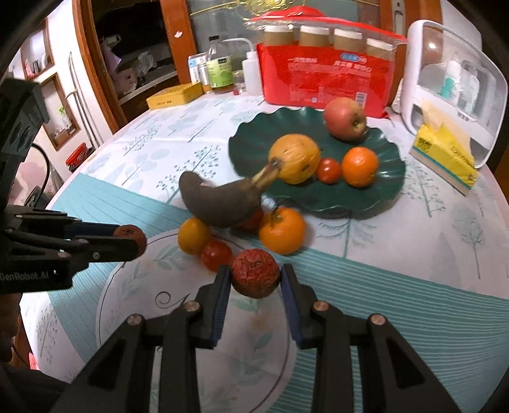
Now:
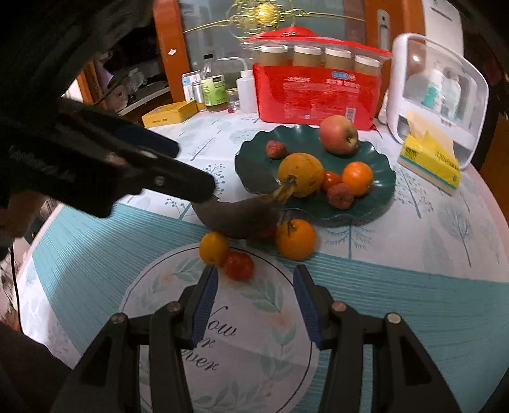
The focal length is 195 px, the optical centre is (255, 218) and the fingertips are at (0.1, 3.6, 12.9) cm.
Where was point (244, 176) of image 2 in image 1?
[237, 158]
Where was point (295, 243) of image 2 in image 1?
[279, 235]
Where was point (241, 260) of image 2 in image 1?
[220, 251]
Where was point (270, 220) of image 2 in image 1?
[250, 207]
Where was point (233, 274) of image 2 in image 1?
[211, 265]
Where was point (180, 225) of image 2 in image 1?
[167, 209]
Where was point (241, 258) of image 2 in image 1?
[221, 248]
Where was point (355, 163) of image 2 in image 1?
[359, 148]
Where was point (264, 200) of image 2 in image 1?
[242, 184]
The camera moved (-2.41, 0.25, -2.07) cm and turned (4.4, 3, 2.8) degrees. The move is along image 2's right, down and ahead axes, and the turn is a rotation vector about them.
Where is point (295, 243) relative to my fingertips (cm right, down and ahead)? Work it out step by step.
Match in image 1: (279, 235)
Lens distortion: small
With the camera's turn undone = (279, 235) rotated by (-4.4, -3, -2.8) degrees = (270, 249)
Shift in x = 270 - 295 = -25 px
Pixels from centre = 270 - 255 = 15 px
Depth = (focal length × move right - pixels from centre × move ahead) / shift = (195 × (-2.41) - 15 × (-2.07)) / (-25) = (-469.95 - (-31.05)) / (-25) = -438.9 / (-25) = 17.6 cm
Right of the camera = (x - centre x) × depth / focal length = (295 - 255) × 17.6 / 195 = 3.6 cm
Down from the camera = (y - centre y) × depth / focal length = (243 - 218) × 17.6 / 195 = 2.3 cm
Offset = (right, down, depth) - fingertips = (3.6, 2.3, 17.6) - (0.1, 3.6, 12.9) = (3.5, -1.3, 4.7) cm
Between the fingers? no
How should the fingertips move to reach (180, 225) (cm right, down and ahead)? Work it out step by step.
Match in image 1: (167, 209)
Lens distortion: too large to triangulate
Estimated depth ≈ 23.7 cm
Right of the camera ≈ -9.7 cm
Down from the camera ≈ 0.9 cm
Offset = (right, down, depth) - fingertips = (-9.7, 0.9, 23.7) - (0.1, 3.6, 12.9) = (-9.8, -2.7, 10.8) cm
Between the fingers? no
